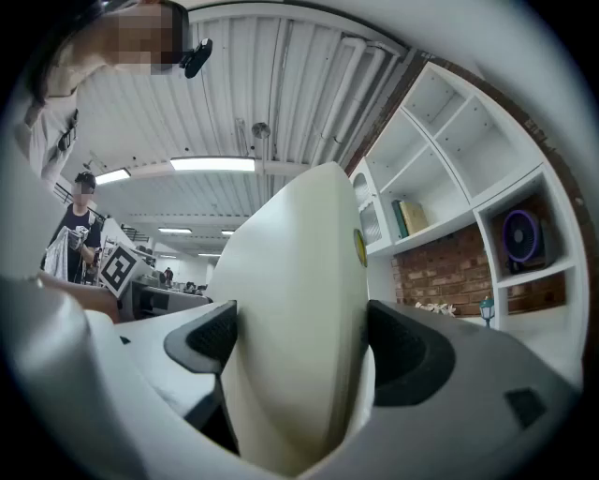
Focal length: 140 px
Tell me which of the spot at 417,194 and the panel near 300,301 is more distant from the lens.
the spot at 417,194
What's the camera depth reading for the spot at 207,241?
15.0 ft
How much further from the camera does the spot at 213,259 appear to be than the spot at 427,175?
12.8 ft
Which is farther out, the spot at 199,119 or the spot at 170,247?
the spot at 170,247
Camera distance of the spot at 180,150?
5.3 ft
